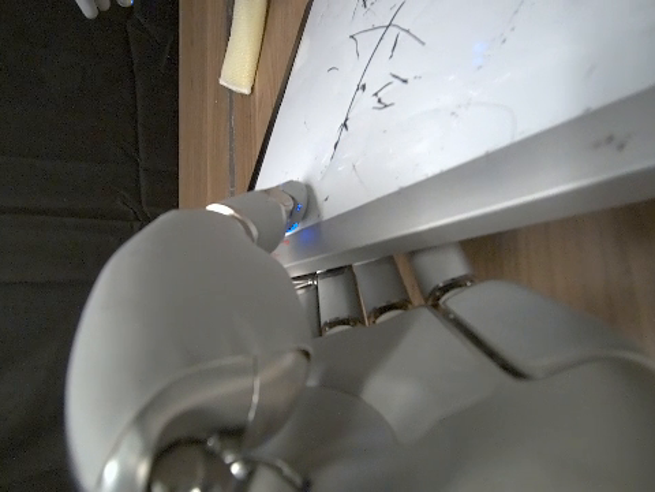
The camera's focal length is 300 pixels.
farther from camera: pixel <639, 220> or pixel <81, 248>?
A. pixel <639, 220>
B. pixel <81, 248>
B
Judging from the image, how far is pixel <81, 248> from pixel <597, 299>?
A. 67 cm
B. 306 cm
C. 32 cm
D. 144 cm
A
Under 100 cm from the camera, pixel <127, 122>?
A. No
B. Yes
B
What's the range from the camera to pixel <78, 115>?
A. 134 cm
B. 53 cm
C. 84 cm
B
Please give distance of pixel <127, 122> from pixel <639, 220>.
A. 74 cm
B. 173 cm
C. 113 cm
A
